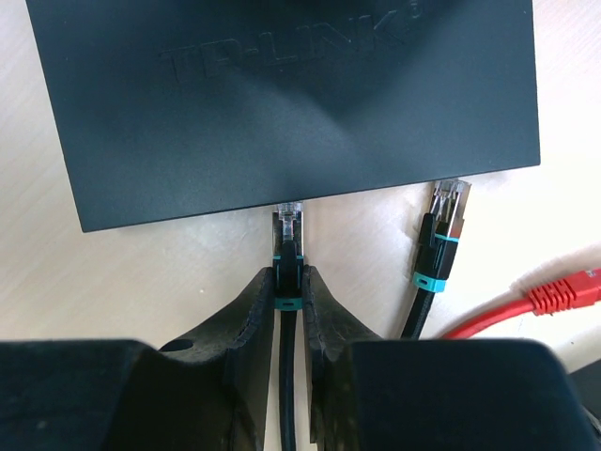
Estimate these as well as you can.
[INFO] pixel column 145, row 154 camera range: 0.12 meters.
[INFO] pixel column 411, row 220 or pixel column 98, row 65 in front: Pixel column 98, row 65.
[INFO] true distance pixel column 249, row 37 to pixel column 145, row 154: 0.05 meters.
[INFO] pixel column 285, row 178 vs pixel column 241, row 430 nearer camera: Pixel column 241, row 430.
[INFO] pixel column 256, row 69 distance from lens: 0.12 meters.
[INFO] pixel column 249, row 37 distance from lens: 0.12 meters.
